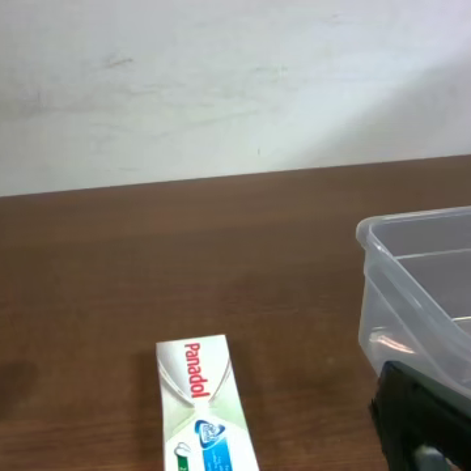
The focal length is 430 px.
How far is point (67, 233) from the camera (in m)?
0.513
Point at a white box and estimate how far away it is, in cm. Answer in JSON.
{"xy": [206, 429], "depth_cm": 24.0}
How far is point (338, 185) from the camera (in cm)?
57.0
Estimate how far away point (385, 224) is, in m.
0.287
